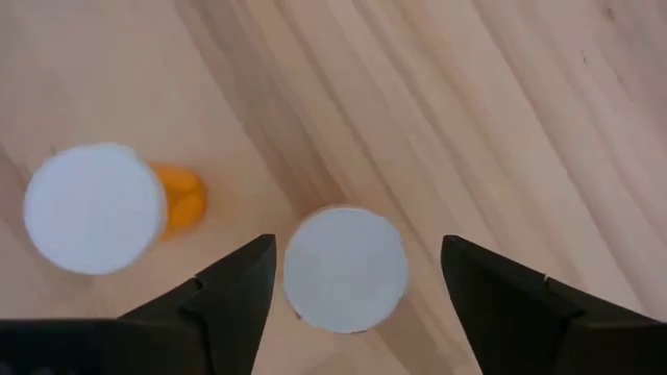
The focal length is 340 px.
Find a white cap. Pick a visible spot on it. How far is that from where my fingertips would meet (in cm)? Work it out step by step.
Where the fingertips would meet: pixel (362, 247), depth ≈ 10.9 cm
White cap: pixel (94, 204), depth ≈ 11.6 cm
Ahead = object depth - fingertip depth = 11.6 - 10.9 = 0.7 cm
Right of the fingertips ≈ -9.2 cm
Down from the fingertips ≈ -1.3 cm
Distance = √(ahead² + right² + down²) = √(0.7² + (-9.2)² + (-1.3)²) = 9.3 cm
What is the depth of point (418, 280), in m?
0.19
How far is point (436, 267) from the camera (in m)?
0.20
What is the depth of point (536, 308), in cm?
6.5
